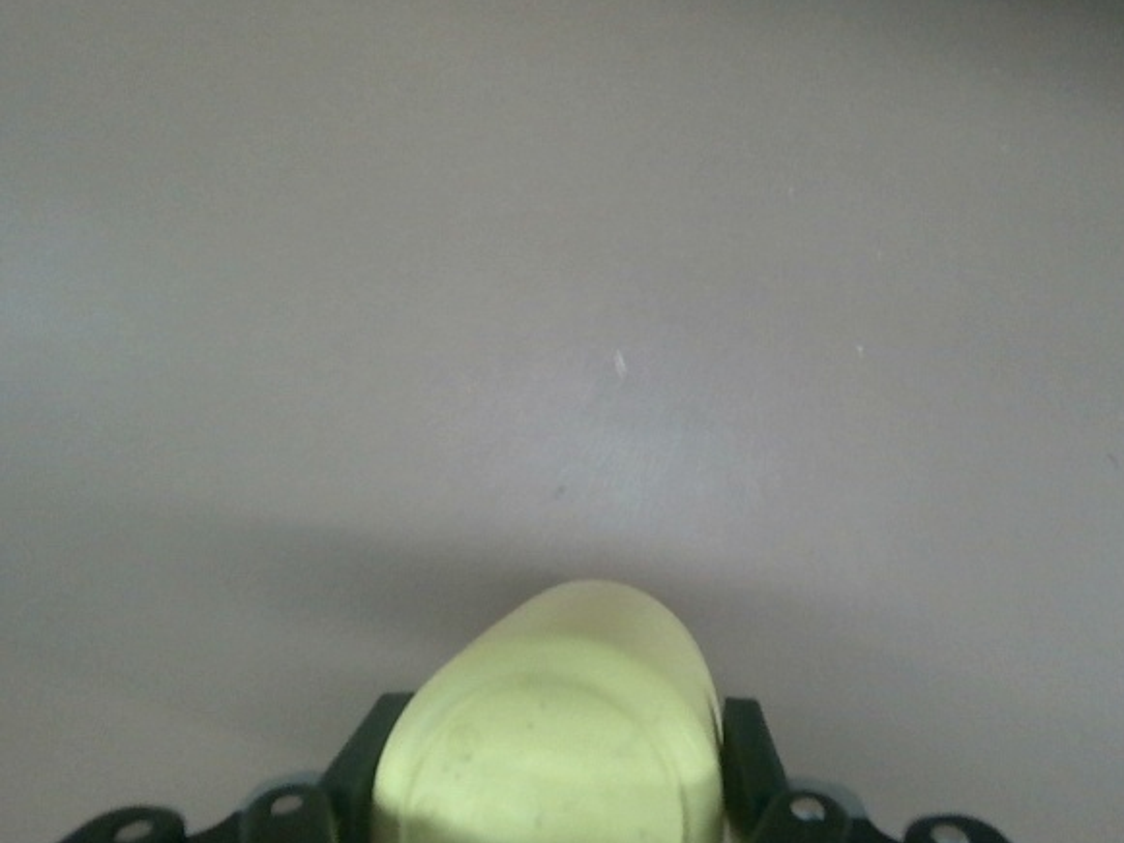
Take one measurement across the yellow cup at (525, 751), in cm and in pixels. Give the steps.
Real size ≈ 5.6 cm
Edges: (384, 751), (718, 751)
Size in pixels = 718 - 384 = 334 px
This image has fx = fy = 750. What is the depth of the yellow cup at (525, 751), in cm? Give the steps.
Distance from the camera = focal length * real size / size in pixels = 750 * 5.6 / 334 = 12.6 cm
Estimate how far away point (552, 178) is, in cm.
29.6
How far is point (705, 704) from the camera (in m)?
0.141
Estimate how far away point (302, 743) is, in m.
0.277
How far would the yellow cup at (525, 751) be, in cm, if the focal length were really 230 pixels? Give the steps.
Distance from the camera = focal length * real size / size in pixels = 230 * 5.6 / 334 = 3.9 cm
